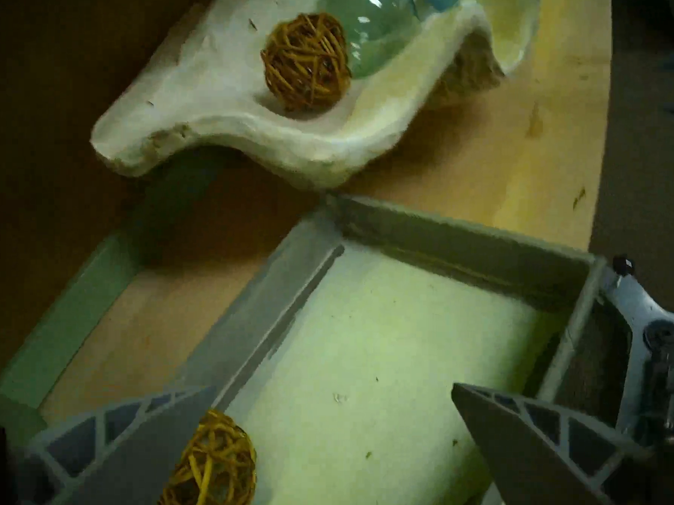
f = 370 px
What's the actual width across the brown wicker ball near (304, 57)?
approximately 6.9 centimetres
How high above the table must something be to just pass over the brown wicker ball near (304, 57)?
approximately 14.8 centimetres
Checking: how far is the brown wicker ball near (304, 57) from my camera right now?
approximately 27.5 centimetres
